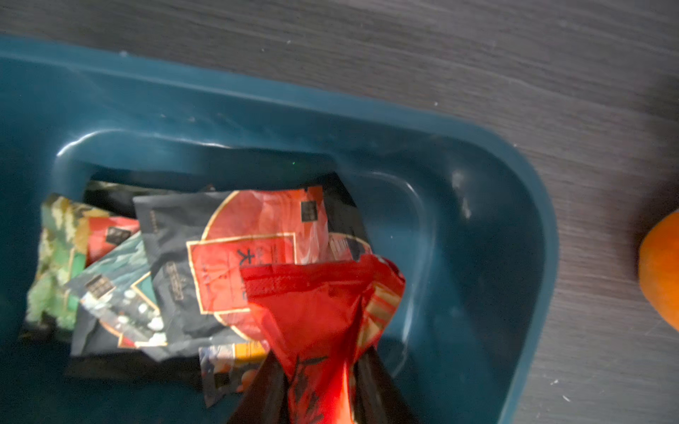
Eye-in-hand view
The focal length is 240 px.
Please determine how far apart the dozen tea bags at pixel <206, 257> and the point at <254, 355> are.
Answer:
About 5.5 centimeters.
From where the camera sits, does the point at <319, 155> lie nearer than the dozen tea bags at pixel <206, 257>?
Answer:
Nope.
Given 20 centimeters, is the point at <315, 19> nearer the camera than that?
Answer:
Yep.
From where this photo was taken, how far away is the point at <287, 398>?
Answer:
About 6.8 centimeters.
